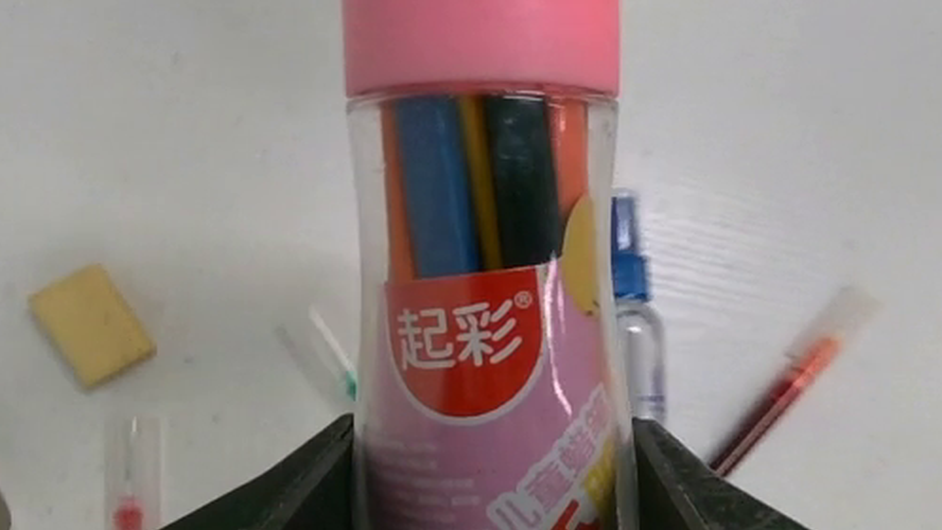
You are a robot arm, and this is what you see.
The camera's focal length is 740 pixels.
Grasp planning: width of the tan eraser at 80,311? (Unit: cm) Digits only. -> 2.3
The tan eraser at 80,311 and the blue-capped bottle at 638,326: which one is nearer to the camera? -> tan eraser
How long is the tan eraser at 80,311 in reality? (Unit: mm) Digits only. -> 33
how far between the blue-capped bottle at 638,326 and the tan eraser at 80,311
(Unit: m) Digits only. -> 0.181
